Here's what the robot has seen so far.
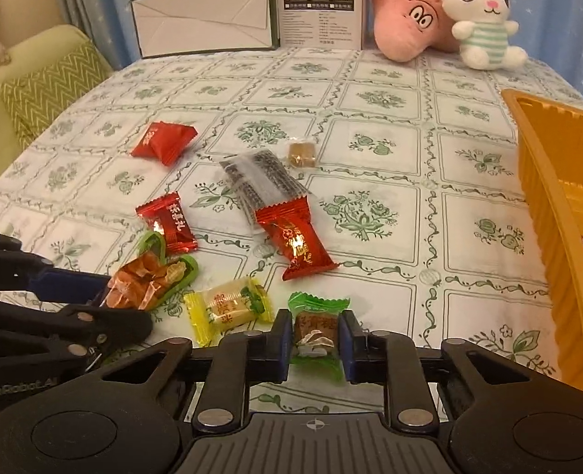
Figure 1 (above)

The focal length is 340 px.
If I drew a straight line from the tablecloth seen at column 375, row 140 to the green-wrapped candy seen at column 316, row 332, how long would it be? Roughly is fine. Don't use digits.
twenty centimetres
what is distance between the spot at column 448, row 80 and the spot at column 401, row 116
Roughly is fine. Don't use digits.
fourteen centimetres
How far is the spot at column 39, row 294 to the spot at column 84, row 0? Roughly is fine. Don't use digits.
one hundred forty-eight centimetres
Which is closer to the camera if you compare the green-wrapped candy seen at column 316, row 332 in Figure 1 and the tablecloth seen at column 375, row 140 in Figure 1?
the green-wrapped candy
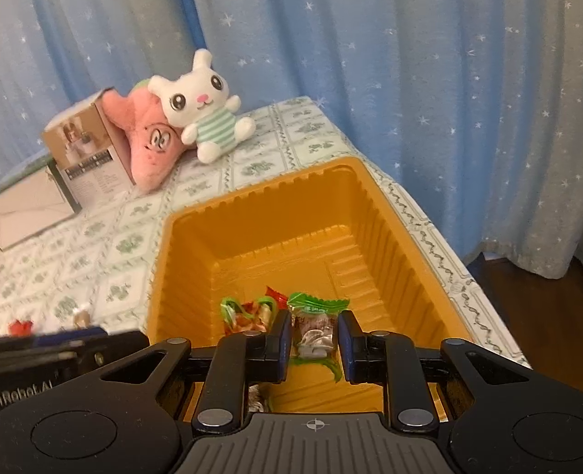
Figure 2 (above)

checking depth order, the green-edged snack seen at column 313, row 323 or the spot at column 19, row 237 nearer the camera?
the green-edged snack seen at column 313, row 323
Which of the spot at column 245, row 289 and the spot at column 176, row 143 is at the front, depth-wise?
the spot at column 245, row 289
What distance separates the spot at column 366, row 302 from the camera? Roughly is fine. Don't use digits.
twenty-nine centimetres
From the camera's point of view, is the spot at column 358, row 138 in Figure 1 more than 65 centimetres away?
no
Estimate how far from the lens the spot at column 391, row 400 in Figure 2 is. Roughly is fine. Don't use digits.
six centimetres
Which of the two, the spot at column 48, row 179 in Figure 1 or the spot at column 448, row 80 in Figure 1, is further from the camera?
the spot at column 448, row 80 in Figure 1
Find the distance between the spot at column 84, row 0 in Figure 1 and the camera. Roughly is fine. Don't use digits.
ninety-five centimetres
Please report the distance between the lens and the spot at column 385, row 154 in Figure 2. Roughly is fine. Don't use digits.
eighty-six centimetres
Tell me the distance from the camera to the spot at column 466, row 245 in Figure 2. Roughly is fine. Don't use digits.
one hundred seven centimetres
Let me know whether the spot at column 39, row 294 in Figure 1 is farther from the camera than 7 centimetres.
yes
